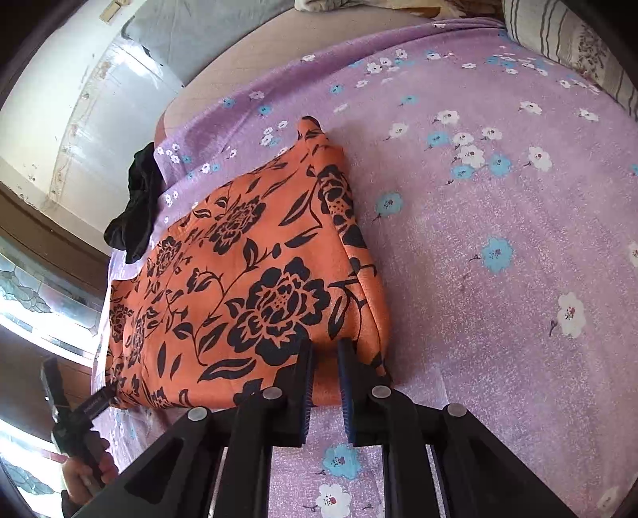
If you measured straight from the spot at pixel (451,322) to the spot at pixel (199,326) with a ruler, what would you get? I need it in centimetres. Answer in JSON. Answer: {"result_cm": 17.8}
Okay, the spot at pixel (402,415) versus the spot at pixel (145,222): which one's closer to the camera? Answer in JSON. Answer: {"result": "spot at pixel (402,415)"}
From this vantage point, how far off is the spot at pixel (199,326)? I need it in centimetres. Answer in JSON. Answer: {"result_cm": 17.7}
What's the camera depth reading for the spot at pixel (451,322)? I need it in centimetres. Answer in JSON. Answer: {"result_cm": 11.5}
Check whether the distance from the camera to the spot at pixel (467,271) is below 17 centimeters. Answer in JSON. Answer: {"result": true}
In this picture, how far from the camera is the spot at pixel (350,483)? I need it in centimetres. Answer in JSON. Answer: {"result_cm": 10.0}
